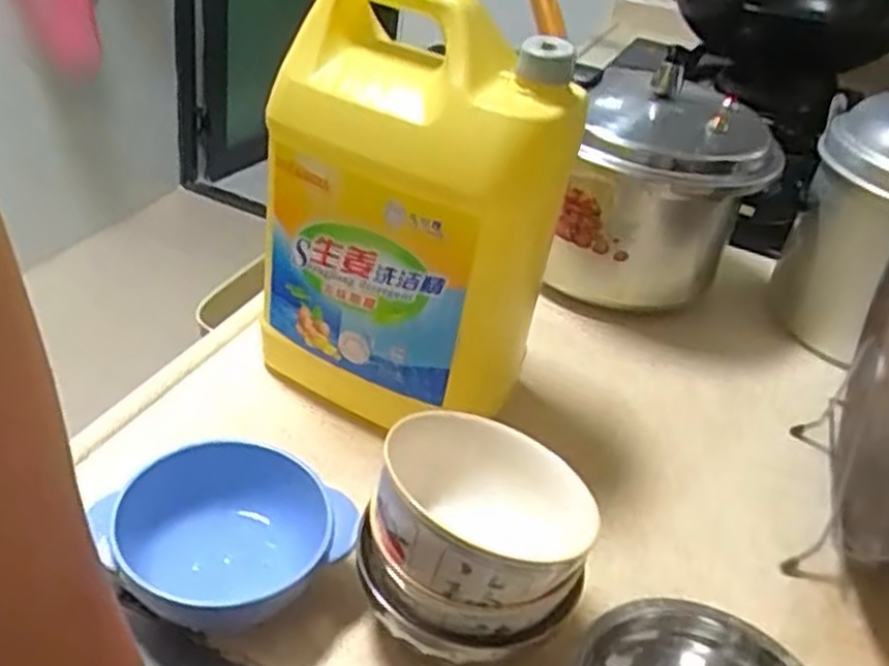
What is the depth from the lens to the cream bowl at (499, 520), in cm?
43.3
